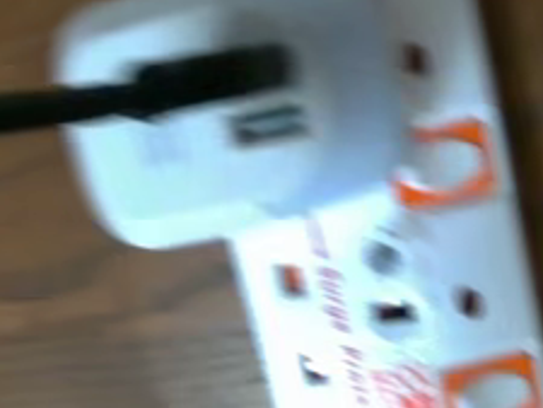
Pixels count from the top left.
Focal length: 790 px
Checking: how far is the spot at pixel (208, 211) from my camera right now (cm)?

15.1

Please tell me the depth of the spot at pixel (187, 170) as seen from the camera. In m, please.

0.149

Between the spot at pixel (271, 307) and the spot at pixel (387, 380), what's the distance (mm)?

32

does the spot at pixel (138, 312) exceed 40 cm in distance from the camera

No.

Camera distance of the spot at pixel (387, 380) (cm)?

18.0

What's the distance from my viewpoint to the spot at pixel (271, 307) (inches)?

7.4

